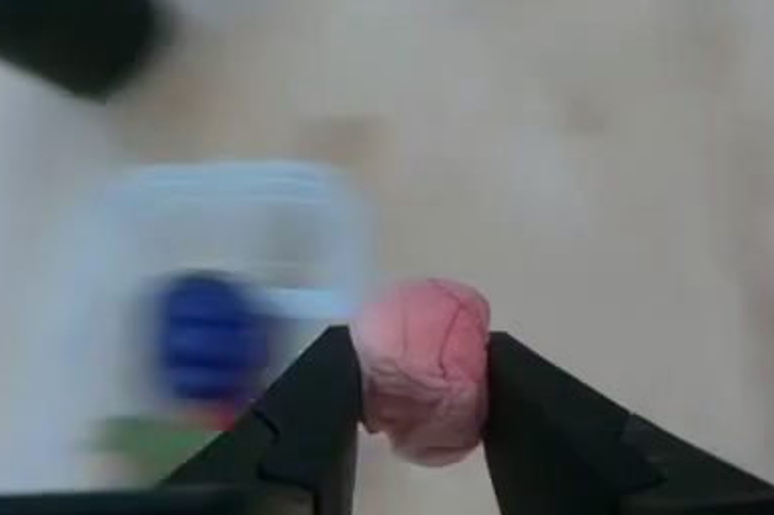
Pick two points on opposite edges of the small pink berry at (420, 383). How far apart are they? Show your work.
Actual size ≈ 2.8 cm
Endpoints: (420, 279), (420, 463)
Size in pixels = 463 - 279 = 184 px
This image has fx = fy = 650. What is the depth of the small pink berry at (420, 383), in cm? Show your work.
Depth = focal length · actual size / size in pixels = 650 · 2.8 / 184 = 9.9 cm
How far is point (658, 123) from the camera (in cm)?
23.8
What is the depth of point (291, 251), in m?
0.28
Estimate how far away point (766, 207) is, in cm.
21.3
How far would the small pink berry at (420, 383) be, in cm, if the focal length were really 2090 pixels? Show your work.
Depth = focal length · actual size / size in pixels = 2090 · 2.8 / 184 = 31.8 cm
